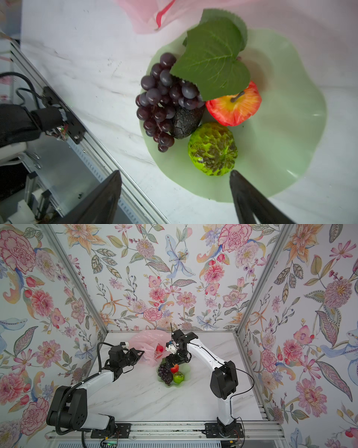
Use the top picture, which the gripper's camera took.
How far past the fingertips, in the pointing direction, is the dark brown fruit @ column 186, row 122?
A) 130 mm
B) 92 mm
B
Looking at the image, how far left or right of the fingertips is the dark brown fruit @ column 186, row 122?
Right: 19 mm
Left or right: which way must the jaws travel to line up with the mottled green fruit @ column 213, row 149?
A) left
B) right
B
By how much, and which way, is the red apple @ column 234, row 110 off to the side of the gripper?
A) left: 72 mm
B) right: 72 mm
B
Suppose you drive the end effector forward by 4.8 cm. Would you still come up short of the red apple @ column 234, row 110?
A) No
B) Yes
B
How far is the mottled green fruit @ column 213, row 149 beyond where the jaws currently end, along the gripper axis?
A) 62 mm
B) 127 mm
A
